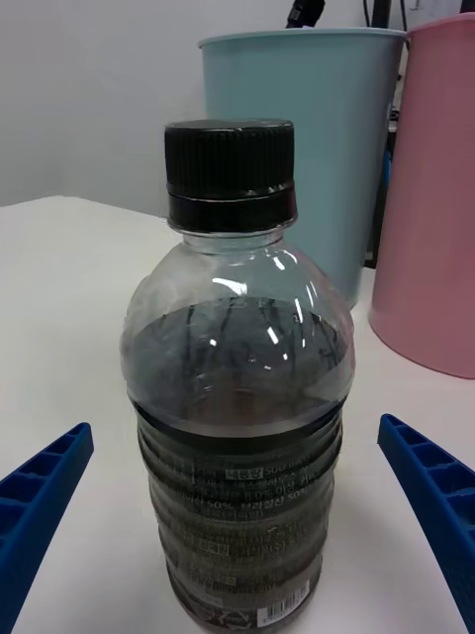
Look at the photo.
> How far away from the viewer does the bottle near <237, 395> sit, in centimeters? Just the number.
8.9
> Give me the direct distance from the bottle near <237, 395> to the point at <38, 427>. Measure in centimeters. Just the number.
21.6
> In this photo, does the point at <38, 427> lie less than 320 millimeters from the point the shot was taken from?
yep
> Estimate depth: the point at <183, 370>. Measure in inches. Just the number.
3.6
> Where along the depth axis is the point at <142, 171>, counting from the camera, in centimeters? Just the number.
157.3
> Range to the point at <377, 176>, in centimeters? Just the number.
31.5
